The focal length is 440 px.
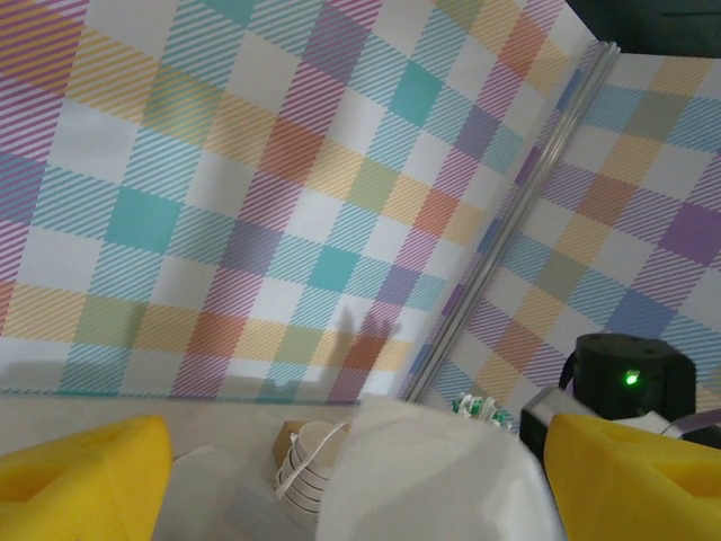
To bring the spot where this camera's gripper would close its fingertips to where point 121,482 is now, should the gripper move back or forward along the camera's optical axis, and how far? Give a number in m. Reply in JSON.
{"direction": "back", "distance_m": 0.017}

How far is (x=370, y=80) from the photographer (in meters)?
0.719

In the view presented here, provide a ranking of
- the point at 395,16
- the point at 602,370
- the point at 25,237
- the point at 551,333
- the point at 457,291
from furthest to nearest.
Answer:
the point at 457,291
the point at 551,333
the point at 395,16
the point at 25,237
the point at 602,370

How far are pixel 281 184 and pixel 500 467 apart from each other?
1.976ft

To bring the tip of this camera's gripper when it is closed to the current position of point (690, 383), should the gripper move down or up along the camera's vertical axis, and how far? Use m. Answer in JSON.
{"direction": "down", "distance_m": 0.038}

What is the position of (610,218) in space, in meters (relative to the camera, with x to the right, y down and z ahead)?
(0.506, -0.107, 0.869)

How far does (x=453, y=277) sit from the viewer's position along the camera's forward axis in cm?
104.3

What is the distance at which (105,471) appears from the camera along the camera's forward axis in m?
0.071

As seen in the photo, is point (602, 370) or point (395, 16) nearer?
point (602, 370)

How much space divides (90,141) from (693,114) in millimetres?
982

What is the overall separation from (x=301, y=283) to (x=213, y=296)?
0.536 feet

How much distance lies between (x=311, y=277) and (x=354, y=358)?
0.846 feet

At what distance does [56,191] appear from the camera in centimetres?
57.6

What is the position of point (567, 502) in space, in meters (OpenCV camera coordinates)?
(0.042, 0.045, 0.086)

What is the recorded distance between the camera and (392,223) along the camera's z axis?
879 millimetres

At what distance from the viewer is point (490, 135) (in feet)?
2.941

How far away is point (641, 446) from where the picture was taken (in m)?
0.074

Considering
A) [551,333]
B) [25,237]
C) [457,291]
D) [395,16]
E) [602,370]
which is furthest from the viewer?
[457,291]

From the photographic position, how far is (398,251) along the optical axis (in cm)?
92.0

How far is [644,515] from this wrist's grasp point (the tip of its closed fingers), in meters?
0.051

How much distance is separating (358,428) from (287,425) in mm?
581

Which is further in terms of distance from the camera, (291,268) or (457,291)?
(457,291)

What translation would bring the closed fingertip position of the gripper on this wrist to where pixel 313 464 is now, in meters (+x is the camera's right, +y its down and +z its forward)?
(-0.049, 0.195, 0.433)

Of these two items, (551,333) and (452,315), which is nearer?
(551,333)

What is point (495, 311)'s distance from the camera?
3.388ft

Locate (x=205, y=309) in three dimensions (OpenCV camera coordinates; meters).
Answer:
(-0.256, 0.064, 0.761)

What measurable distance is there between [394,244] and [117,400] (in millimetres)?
573
